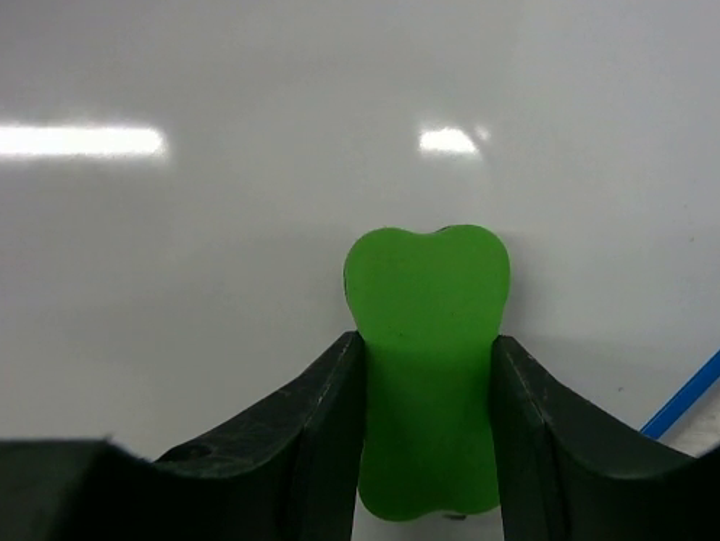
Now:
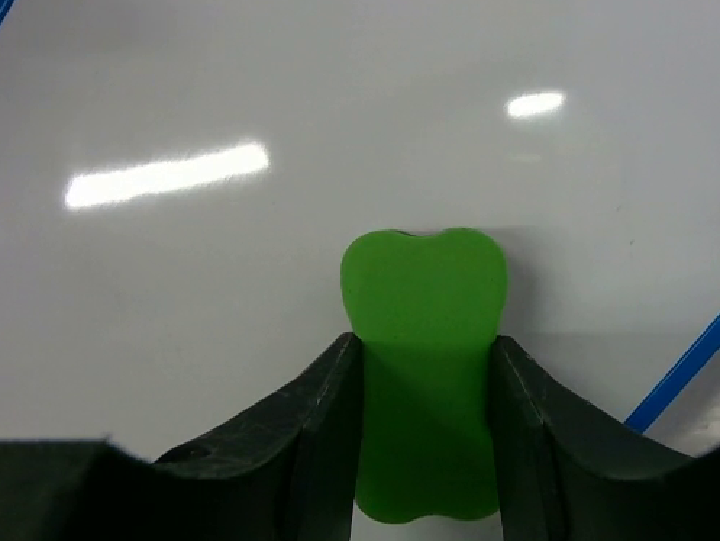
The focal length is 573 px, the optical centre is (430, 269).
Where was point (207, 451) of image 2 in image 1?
on the gripper
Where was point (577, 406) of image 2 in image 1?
on the gripper
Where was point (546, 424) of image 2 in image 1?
on the gripper
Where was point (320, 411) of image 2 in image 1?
on the gripper
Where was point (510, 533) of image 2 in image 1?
on the gripper
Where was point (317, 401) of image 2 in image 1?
on the gripper
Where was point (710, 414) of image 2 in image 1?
out of view
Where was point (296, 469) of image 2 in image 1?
on the gripper
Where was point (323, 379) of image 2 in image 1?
on the gripper
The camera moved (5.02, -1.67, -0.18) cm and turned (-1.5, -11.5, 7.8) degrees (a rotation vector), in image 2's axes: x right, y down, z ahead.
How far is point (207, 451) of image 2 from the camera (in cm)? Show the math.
In image 1: it moves with the camera, so can't triangulate
Depth by eye ≈ 7.5 cm
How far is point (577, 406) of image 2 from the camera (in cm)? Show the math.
In image 1: it moves with the camera, so can't triangulate
Depth by eye ≈ 9.5 cm
